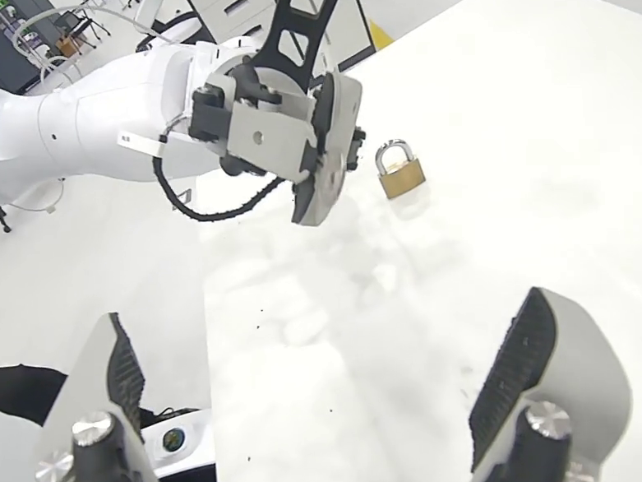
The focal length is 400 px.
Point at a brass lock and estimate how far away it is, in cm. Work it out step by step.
Position in the image: (401, 169)
Edges: (386, 142), (408, 192)
Apparent size = √((408 − 386)² + (192 − 142)²) = 55 px
Actual size ≈ 5.6 cm
Depth = focal length × actual size ÷ apparent size = 400 × 5.6 ÷ 55 = 40.7 cm
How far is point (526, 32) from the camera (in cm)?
47.5
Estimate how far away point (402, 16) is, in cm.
233.5
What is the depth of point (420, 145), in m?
0.46
